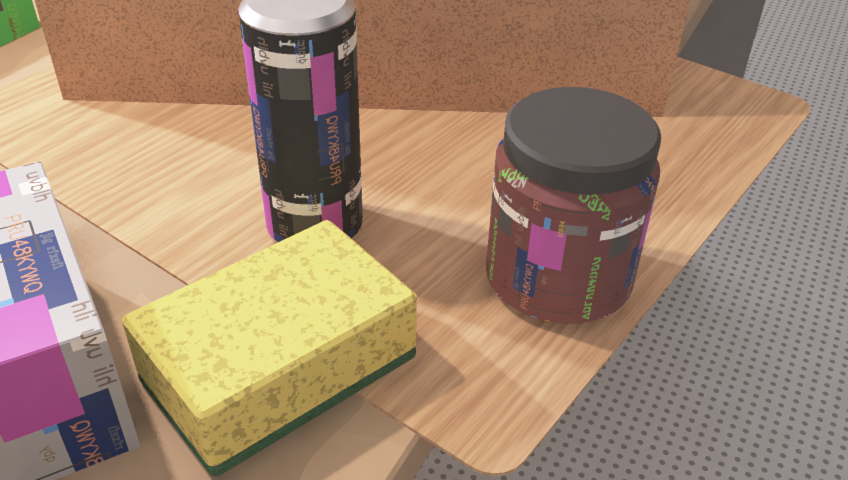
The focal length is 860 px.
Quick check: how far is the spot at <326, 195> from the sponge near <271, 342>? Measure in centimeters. It's about 10.2 centimeters.
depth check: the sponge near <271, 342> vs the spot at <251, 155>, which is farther The spot at <251, 155> is the farther one.
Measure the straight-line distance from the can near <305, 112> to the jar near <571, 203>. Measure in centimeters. I get 12.9 centimeters.
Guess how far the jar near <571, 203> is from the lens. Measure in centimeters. About 37.2 centimeters from the camera.
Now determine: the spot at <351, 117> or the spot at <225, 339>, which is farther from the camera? Probably the spot at <351, 117>.
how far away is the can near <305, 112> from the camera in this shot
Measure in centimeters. It's about 40.0 centimeters away.
